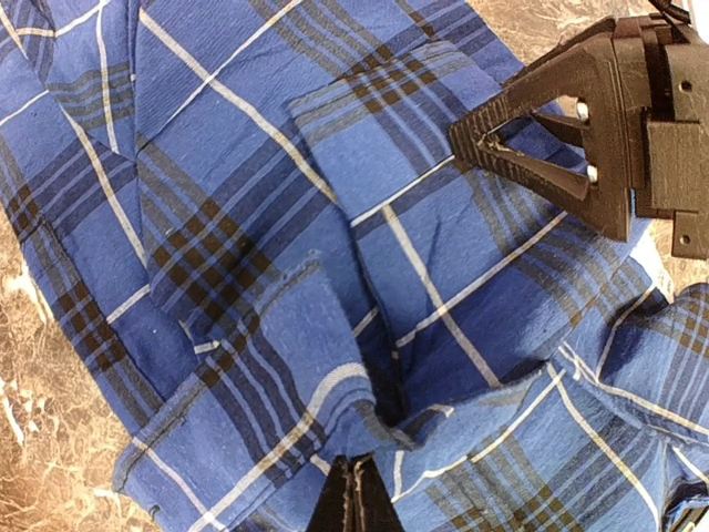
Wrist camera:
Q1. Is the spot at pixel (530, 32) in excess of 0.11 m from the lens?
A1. Yes

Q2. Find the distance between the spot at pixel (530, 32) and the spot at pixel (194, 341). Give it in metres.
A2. 0.256 m

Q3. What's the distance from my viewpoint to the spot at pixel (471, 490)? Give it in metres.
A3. 0.153 m

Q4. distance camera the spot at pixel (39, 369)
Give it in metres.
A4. 0.138 m

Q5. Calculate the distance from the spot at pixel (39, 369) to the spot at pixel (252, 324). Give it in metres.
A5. 0.116 m

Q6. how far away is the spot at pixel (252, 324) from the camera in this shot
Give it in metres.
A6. 0.142 m

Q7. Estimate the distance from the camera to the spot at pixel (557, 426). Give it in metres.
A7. 0.162 m

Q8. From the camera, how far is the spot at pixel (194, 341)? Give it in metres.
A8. 0.144 m

